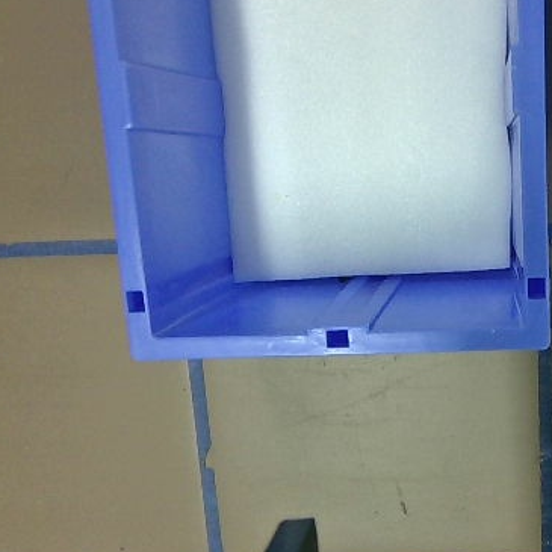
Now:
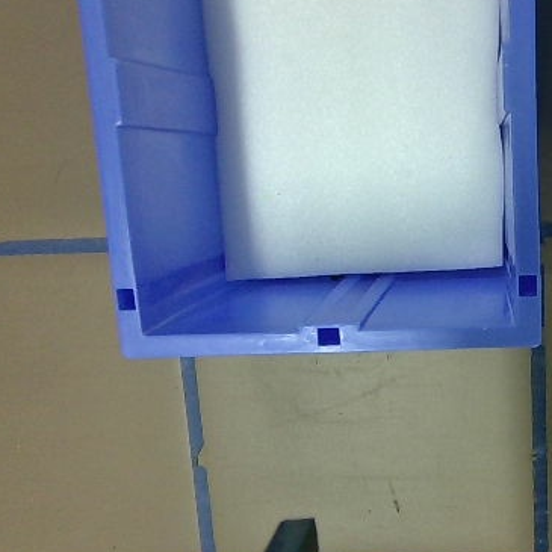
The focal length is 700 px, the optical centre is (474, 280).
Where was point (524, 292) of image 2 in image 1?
[532, 295]
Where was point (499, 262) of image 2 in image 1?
[507, 264]
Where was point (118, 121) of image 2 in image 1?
[128, 124]
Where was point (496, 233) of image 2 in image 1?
[504, 235]
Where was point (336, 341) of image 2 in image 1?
[345, 343]
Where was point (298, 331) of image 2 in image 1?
[307, 334]
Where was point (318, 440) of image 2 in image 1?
[325, 442]
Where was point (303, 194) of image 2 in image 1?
[311, 196]
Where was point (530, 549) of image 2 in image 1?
[537, 551]
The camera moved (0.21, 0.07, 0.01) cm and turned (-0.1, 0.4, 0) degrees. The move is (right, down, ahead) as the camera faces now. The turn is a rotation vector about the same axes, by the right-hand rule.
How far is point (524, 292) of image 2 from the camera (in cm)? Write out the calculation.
Match in image 1: (532, 295)
Lens distortion: small
Corrected for the turn = (532, 295) rotated by (0.1, -0.4, 0) degrees = (527, 294)
Disparity in x = 527 − 524 = 3 px, too small to triangulate
Depth ≈ 32.5 cm
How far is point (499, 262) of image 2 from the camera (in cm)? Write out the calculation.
Match in image 1: (507, 264)
Lens distortion: small
Corrected for the turn = (507, 264) rotated by (0.1, -0.4, 0) degrees = (502, 263)
Disparity in x = 502 − 499 = 3 px, too small to triangulate
Depth ≈ 42.8 cm
